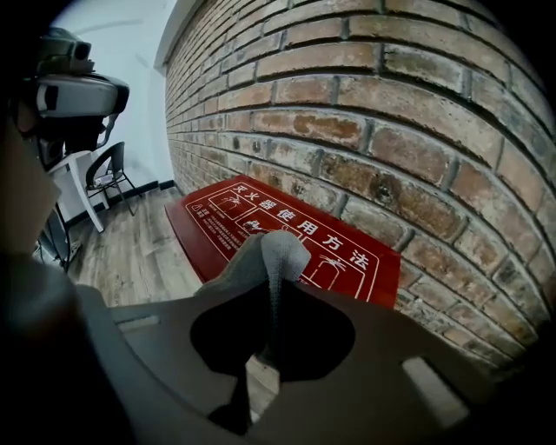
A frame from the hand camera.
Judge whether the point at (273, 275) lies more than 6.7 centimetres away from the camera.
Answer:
yes
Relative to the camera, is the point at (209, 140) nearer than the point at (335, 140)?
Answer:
no
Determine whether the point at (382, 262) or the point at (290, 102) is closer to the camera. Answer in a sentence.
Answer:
I'd say the point at (382, 262).
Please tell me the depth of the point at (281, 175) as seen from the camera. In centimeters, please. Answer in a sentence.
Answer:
The point at (281, 175) sits about 26.7 centimetres away.
